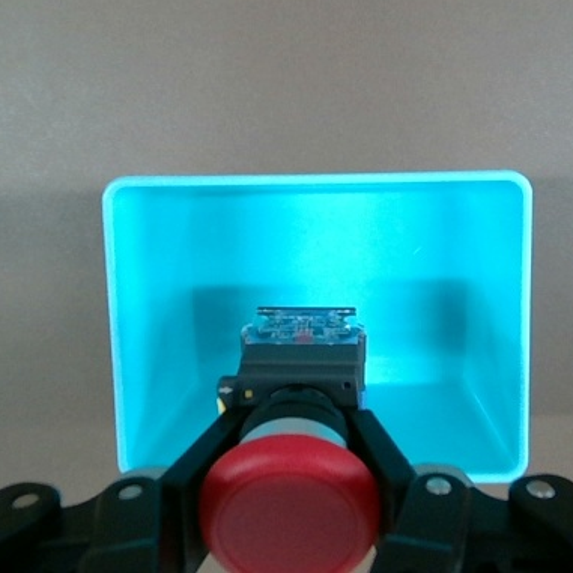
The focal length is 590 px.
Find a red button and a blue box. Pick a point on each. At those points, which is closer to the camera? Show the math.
Red button: pixel (289, 501), depth: about 11.5 cm
Blue box: pixel (426, 250), depth: about 26.4 cm
Depths: 11.5 < 26.4
Closer to the camera: red button
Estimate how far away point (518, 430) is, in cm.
20.1
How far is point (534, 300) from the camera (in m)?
0.265
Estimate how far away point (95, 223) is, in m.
0.266
